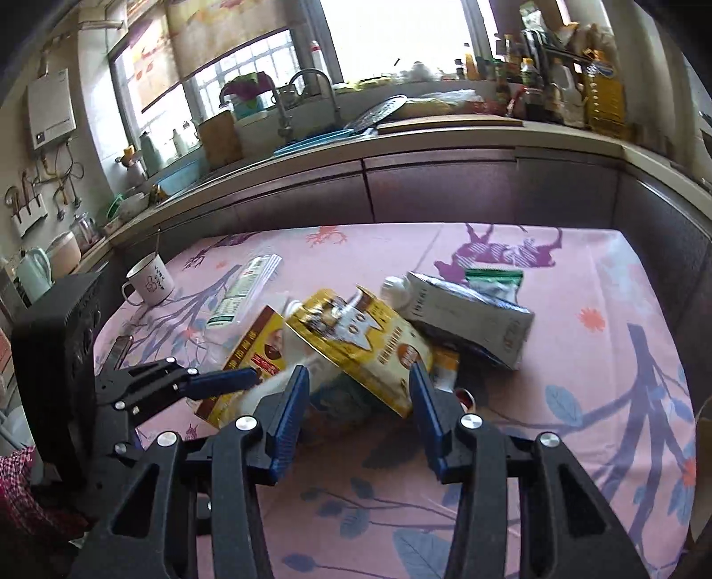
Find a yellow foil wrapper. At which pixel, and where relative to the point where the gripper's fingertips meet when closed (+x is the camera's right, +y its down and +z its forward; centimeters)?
(361, 343), offset (0.1, -1.0, 5.0)

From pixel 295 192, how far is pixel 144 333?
49.0 cm

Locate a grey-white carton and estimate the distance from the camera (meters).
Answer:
(467, 312), 0.198 meters

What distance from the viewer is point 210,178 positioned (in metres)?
0.888

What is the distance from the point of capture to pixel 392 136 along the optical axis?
53.4 centimetres

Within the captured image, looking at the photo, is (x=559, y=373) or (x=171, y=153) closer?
(x=559, y=373)

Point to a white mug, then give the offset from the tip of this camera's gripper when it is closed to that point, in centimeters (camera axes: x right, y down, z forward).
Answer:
(149, 281), offset (-42.5, -8.3, 30.8)

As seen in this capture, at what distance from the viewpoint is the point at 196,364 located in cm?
30.8

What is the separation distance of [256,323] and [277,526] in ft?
0.589

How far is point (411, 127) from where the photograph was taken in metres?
0.565

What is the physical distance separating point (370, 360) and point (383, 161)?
21.84 inches

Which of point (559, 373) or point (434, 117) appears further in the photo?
point (434, 117)

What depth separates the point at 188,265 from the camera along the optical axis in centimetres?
59.2

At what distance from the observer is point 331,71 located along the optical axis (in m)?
0.876

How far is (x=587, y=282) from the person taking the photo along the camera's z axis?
0.244 metres

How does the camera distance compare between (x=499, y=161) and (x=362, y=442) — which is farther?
(x=499, y=161)

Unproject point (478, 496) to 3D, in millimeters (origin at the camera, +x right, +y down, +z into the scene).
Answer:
(28, 45, 48)

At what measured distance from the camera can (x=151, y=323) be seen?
0.418 meters

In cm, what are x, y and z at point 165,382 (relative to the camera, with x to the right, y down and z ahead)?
(-13.1, 5.3, 14.7)

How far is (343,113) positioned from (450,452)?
45.22 inches

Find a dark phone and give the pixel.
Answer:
[120,348]
